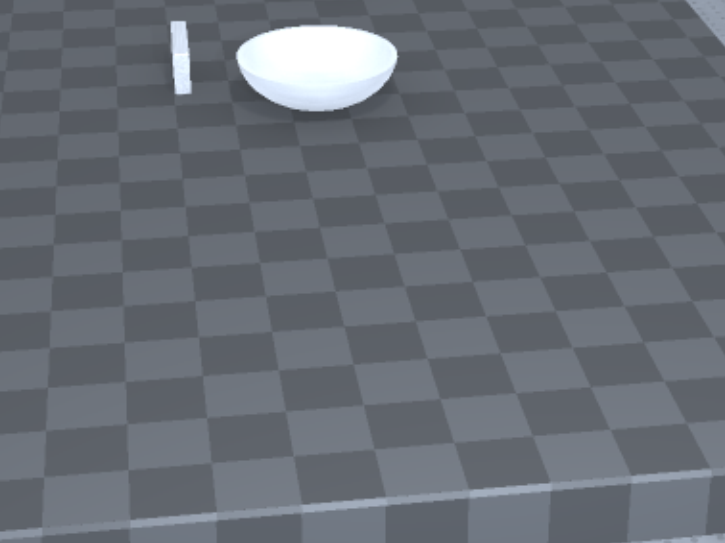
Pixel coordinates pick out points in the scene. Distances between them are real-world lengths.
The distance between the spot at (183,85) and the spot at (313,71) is 0.07 meters.
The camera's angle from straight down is 61 deg.
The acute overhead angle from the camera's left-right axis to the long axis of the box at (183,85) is 83 deg.
